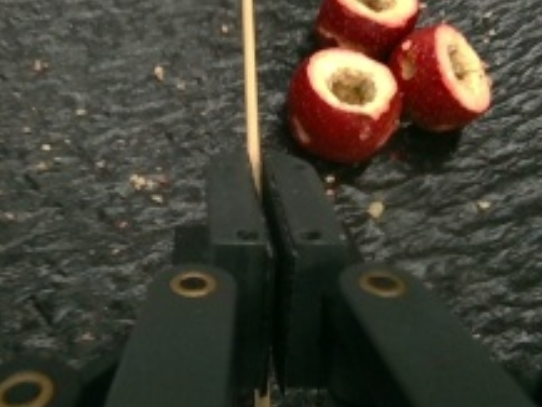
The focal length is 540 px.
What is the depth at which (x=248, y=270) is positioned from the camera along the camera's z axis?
8.0cm

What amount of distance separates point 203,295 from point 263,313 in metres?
0.016

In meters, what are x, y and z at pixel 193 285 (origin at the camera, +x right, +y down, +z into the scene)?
(-0.011, 0.011, 0.073)

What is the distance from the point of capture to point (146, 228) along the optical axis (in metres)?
0.133

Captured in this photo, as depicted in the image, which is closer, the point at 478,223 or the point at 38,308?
the point at 38,308

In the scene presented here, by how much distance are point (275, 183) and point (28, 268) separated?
0.200 ft

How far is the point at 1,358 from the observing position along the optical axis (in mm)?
101

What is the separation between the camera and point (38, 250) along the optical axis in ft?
0.391

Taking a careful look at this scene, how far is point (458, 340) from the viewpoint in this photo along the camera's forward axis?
0.064 meters

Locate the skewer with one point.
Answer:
[246, 28]

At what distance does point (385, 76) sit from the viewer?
0.152 metres

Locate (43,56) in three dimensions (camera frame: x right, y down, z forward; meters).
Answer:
(-0.065, -0.042, 0.146)

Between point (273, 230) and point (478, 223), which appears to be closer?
point (273, 230)

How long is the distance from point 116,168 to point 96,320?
0.139ft

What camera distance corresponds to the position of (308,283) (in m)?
0.078

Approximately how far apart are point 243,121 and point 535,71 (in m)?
0.095

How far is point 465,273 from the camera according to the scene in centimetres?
14.5

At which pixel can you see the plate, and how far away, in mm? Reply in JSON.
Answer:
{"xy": [46, 118], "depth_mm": 138}

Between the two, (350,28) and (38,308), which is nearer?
(38,308)
